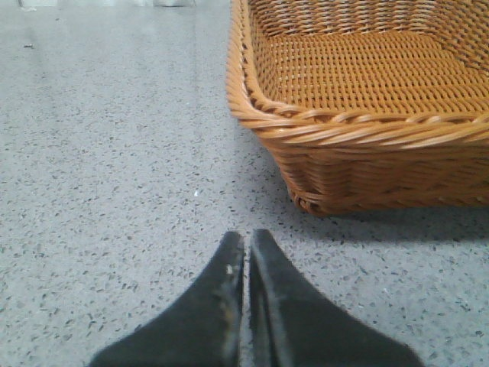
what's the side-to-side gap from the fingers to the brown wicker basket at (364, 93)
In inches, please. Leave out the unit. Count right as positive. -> 4
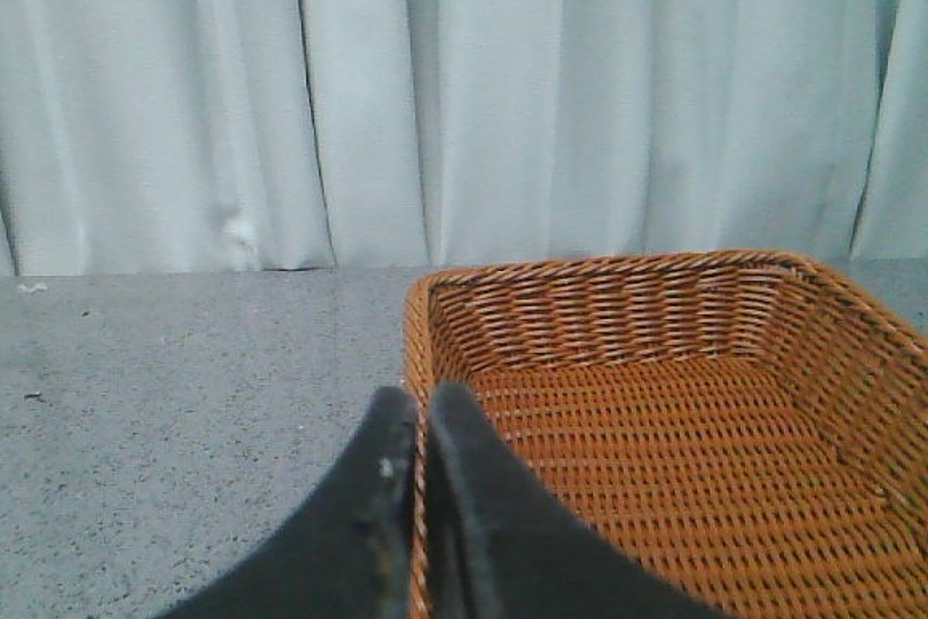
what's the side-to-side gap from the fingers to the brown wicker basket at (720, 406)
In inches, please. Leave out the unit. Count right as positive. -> 7
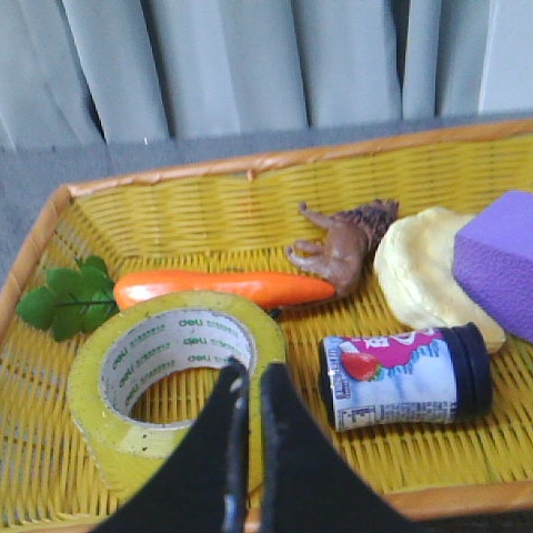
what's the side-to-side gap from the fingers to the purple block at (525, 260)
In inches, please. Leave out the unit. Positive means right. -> 6
